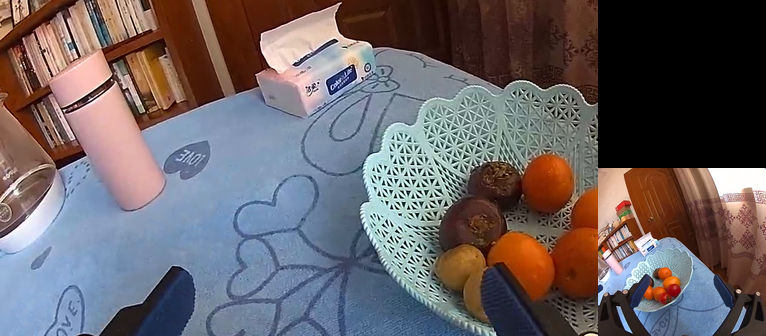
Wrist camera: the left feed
How far is the tissue pack at <318, 79> from where the picture was taken?
A: 9 inches B: 29 inches C: 52 inches D: 16 inches
Answer:
D
Is the tissue pack at <318, 79> small enough across to fit a 2 inches opening?
A: Yes B: No
Answer:
B
Next, the distance between the tissue pack at <318, 79> and the pale green lattice basket at <487, 131>.
A: 8 inches B: 5 inches
Answer:
A
Estimate how far from the lens the pink flask at <108, 131> is.
A: 12 inches B: 22 inches C: 42 inches
Answer:
A
If you measured from the camera, would the pale green lattice basket at <487, 131> or the bookshelf at <96, 32> be closer?
A: the pale green lattice basket B: the bookshelf
Answer:
A
